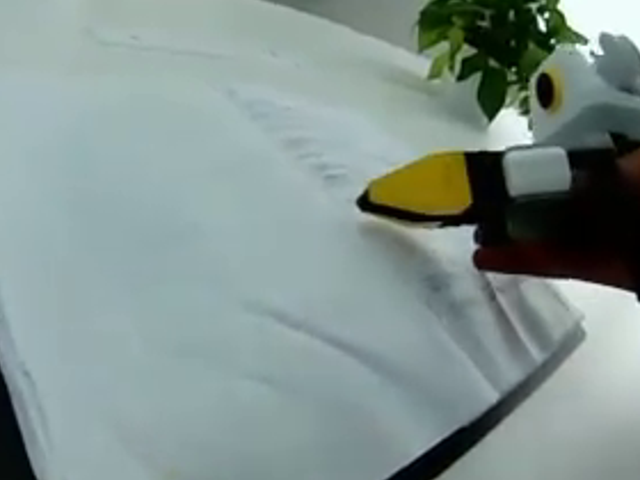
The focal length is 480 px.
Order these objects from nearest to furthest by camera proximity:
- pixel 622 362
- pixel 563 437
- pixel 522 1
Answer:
pixel 563 437 < pixel 622 362 < pixel 522 1

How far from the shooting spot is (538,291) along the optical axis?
31.8cm

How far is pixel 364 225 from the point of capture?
0.911 feet

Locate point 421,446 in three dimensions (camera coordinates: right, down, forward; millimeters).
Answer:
(40, 74, 164)

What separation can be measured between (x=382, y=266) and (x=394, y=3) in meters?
2.883

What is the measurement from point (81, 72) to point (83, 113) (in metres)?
0.086

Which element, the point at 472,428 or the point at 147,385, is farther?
the point at 472,428

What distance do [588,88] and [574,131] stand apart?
0.027 metres

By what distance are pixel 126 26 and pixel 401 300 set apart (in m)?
0.426

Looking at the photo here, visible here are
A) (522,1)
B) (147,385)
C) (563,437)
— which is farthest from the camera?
(522,1)

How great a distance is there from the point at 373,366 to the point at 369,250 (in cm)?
8.3

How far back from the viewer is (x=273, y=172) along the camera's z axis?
0.283 metres

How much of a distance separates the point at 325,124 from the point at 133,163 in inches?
8.02

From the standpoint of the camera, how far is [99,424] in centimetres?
11.8

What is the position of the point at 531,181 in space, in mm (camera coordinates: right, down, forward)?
(101, -29, 213)

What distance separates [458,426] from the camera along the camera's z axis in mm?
181

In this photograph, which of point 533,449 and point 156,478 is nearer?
point 156,478

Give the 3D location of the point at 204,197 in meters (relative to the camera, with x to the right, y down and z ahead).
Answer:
(-0.056, -0.021, 0.231)

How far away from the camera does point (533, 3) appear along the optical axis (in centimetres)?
79.6

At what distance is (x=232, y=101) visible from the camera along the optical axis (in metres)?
0.351

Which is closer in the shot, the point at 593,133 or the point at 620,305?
the point at 593,133

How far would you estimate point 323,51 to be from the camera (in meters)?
0.786

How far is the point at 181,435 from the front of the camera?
0.420ft
